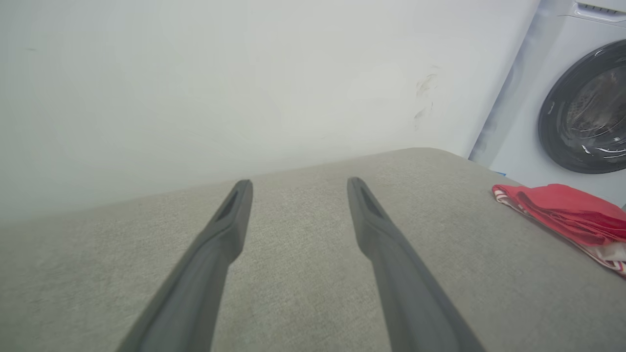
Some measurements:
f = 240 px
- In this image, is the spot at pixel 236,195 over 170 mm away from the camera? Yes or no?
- No
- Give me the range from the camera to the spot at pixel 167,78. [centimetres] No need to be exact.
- Approximately 38 cm
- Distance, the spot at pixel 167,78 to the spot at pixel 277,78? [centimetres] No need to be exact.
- Approximately 19 cm
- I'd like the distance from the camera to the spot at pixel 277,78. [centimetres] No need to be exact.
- Approximately 47 cm
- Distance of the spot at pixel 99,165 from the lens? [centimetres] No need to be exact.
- Approximately 38 cm
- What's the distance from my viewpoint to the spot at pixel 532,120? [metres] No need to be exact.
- Approximately 0.89 m
